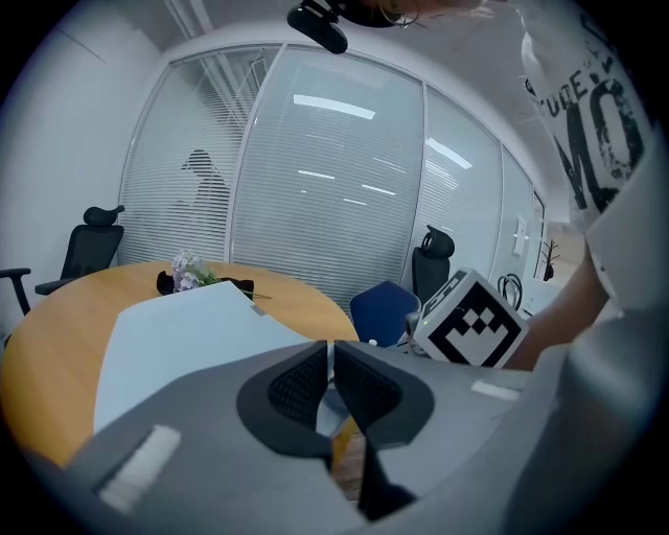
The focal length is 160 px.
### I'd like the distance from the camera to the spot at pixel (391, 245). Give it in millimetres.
about 970 mm

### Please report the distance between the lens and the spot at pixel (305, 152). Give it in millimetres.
about 778 mm

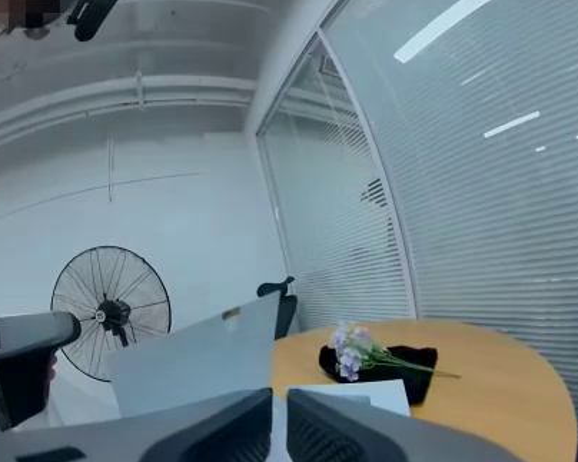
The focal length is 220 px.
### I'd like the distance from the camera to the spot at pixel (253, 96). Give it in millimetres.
about 2021 mm

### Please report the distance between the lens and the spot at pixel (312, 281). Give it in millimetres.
about 1532 mm

